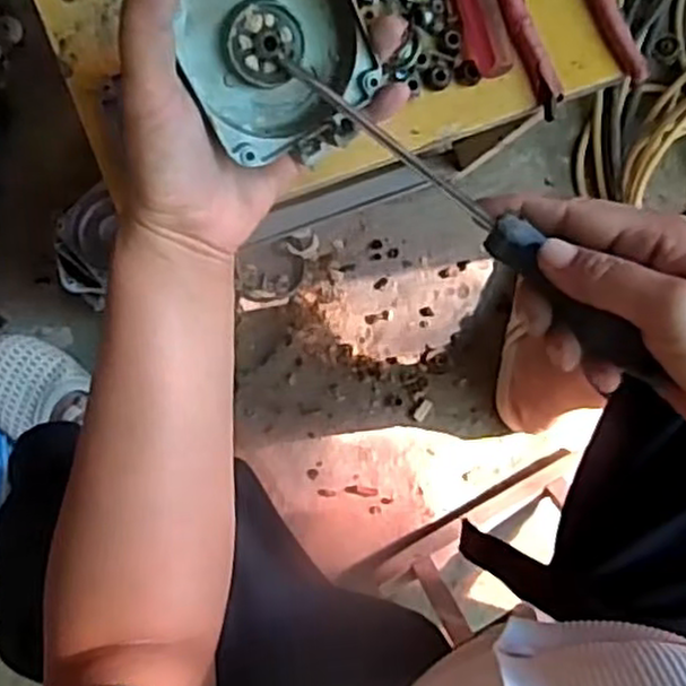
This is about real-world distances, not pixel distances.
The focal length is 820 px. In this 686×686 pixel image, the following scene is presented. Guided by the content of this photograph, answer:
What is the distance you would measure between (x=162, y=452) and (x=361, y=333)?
55.7 cm

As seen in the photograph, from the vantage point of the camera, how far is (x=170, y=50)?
0.334 meters

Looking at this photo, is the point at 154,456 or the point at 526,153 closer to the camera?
the point at 154,456

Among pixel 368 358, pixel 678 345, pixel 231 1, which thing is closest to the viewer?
pixel 678 345

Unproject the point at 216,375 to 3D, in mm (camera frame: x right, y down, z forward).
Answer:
(-62, 16, 405)

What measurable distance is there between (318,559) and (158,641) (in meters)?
0.554

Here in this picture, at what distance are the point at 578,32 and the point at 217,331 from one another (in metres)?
0.297

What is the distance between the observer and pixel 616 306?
315 mm

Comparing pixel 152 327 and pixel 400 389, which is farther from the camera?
pixel 400 389

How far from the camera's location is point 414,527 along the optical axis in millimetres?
923

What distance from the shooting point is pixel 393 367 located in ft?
3.060

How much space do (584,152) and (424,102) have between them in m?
0.501

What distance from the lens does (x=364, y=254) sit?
93.4 cm

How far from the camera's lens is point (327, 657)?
1.746 ft

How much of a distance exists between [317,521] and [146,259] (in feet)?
1.955

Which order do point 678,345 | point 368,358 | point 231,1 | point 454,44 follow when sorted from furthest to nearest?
point 368,358, point 454,44, point 231,1, point 678,345

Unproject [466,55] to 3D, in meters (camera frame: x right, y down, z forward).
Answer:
(0.074, -0.172, 0.494)

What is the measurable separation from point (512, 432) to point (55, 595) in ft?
2.124

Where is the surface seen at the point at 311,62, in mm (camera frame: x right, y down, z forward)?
(-14, -130, 386)

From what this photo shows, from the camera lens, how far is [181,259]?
15.07 inches

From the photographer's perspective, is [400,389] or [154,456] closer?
[154,456]

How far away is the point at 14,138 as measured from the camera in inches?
36.04

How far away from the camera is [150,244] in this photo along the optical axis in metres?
0.376
